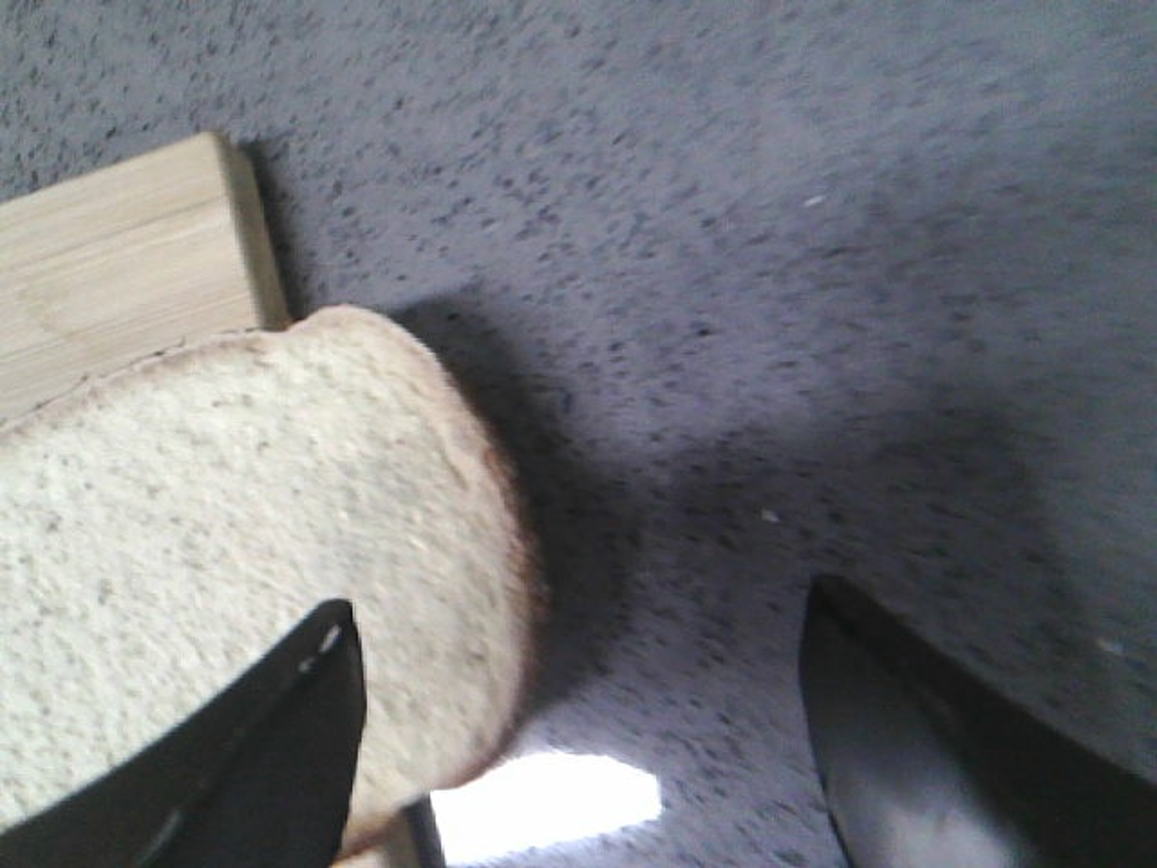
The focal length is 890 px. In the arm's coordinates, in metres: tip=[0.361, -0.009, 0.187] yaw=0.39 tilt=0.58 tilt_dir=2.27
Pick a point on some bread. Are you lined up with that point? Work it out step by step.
Bread: pixel (246, 478)
Spot straight below the gripper: (667, 627)
Error right in the picture ≈ -0.080 m
Error up in the picture ≈ 0.032 m
Picture right, in the arm's axes = (cos(yaw), sin(yaw)) = (cos(0.39), sin(0.39)) = (0.925, 0.380)
Picture up, in the arm's axes = (-sin(yaw), cos(yaw)) = (-0.380, 0.925)
Move = error right · picture right + error up · picture up = -0.080 · (0.925, 0.380) + 0.032 · (-0.380, 0.925) = (-0.086, -0.001) m
Target = tip + move = (0.361, -0.009) + (-0.086, -0.001) = (0.275, -0.010) m
Distance to move = √((-0.086)² + (-0.001)²) = 0.086 m
Lined up (within 0.02 m)? 0.086 ≥ 0.02, so no
